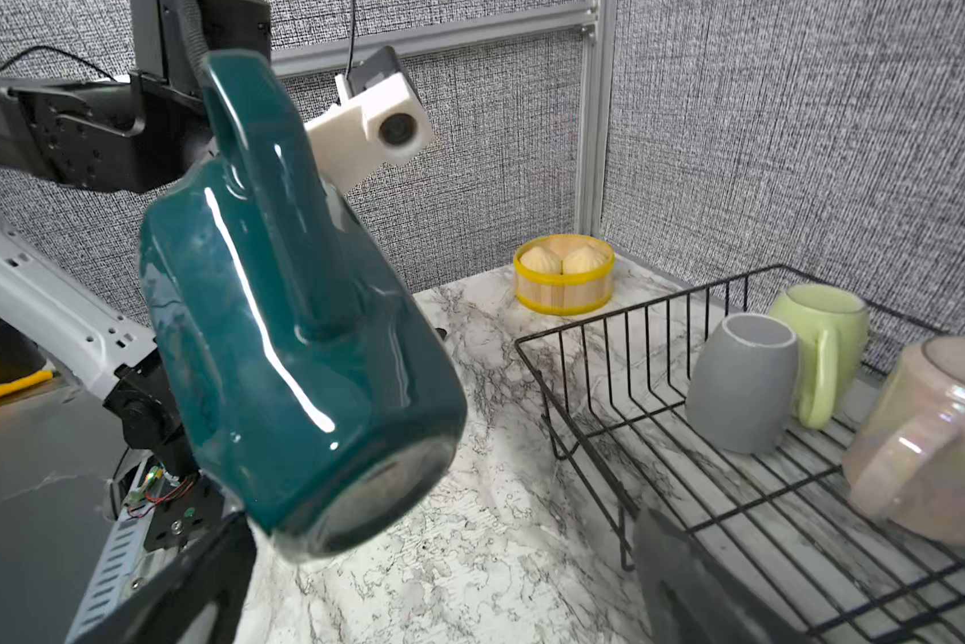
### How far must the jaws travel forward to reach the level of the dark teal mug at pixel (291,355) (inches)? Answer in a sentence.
The along-axis distance from the fingertips to the dark teal mug at pixel (291,355) works out to 0.6 in.

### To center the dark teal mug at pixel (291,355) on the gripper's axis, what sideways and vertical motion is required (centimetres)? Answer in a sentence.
The alignment correction needed for the dark teal mug at pixel (291,355) in the gripper's frame is 3.7 cm to the left and 4.0 cm up.

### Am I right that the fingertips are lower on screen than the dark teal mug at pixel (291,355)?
Yes.

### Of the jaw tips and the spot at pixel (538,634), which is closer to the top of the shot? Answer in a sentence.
The jaw tips are nearer the top of the shot than the spot at pixel (538,634).

